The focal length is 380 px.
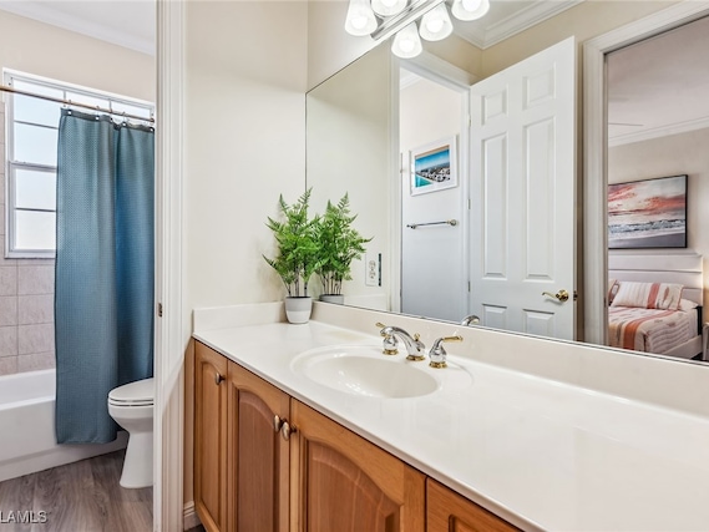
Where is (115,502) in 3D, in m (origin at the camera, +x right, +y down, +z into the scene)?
(-1.08, 1.07, 1.72)

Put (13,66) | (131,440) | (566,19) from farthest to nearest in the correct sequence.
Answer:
1. (13,66)
2. (131,440)
3. (566,19)

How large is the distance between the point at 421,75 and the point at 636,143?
79 centimetres

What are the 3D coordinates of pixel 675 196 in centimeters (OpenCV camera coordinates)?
(64, -14, 74)

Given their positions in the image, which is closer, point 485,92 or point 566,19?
point 566,19

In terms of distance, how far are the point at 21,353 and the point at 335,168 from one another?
226 centimetres

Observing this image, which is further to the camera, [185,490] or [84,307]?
[84,307]

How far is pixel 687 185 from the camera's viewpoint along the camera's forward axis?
2.38 feet

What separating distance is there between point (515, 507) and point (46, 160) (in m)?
3.17

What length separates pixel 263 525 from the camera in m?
0.98

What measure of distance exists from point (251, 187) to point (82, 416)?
159 cm

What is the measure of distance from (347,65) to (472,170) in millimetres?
887

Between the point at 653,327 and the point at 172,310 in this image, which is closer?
the point at 653,327

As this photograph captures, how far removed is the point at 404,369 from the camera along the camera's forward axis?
1052 millimetres

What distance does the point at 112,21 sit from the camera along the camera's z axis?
2467 mm

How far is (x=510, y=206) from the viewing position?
41.4 inches

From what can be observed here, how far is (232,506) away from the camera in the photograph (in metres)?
1.17

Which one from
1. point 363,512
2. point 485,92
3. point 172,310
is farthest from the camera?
point 172,310

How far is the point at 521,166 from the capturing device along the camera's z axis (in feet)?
3.33

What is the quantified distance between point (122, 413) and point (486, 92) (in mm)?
2036

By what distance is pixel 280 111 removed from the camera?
1.76m

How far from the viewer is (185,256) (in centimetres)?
147

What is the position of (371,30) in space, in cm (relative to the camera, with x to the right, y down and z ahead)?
(7, -93, 148)
